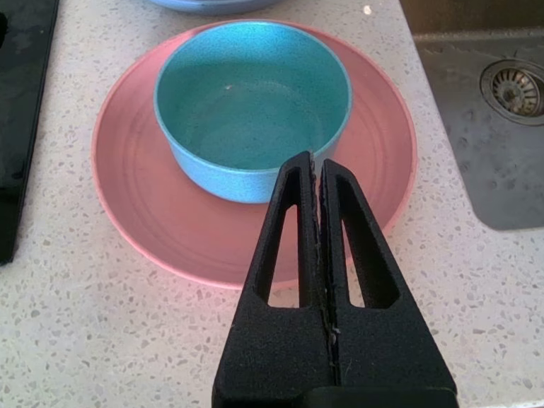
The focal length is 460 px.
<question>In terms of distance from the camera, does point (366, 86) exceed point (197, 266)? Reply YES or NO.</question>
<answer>YES</answer>
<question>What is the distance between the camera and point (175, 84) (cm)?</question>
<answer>28.3</answer>
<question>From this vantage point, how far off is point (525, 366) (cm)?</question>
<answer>26.1</answer>
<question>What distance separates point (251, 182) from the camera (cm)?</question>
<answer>25.4</answer>
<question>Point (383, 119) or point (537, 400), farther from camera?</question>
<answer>point (383, 119)</answer>
